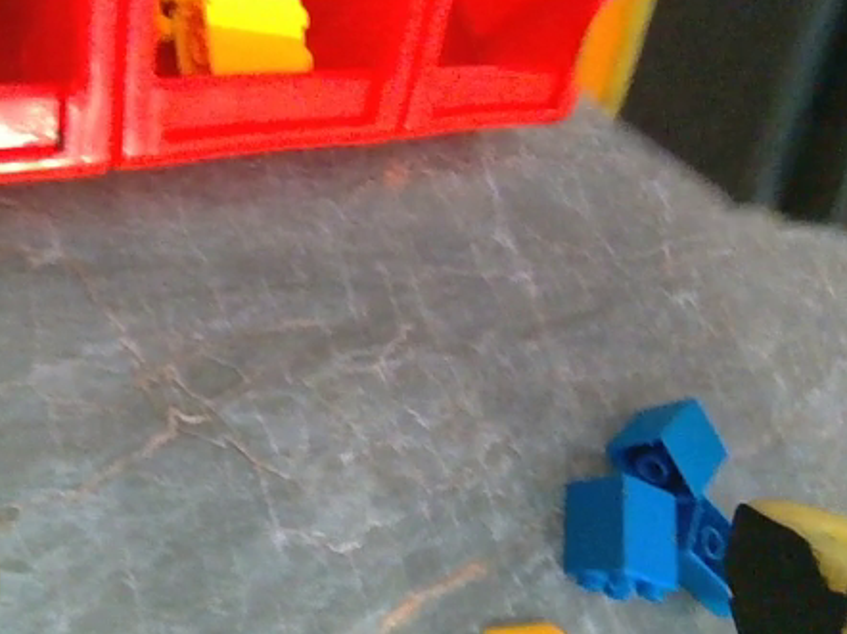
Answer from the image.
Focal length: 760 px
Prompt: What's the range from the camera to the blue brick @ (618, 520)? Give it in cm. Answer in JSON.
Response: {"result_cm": 30.1}

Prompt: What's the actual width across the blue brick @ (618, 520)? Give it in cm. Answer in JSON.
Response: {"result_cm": 4.4}

